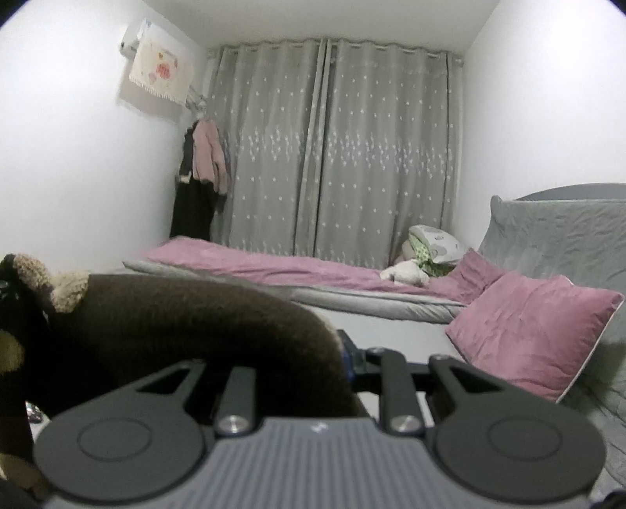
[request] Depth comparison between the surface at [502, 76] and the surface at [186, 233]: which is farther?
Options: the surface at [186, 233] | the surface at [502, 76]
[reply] the surface at [186, 233]
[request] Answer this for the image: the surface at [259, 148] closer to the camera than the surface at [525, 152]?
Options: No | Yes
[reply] No
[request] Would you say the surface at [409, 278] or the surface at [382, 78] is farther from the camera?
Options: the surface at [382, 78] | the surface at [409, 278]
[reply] the surface at [382, 78]
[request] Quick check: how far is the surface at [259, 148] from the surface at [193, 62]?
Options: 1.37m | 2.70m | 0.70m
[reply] 1.37m
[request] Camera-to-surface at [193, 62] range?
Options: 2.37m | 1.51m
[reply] 2.37m
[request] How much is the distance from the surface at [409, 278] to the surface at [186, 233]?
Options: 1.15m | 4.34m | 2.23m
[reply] 2.23m
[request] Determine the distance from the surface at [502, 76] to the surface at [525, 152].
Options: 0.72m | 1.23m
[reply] 0.72m
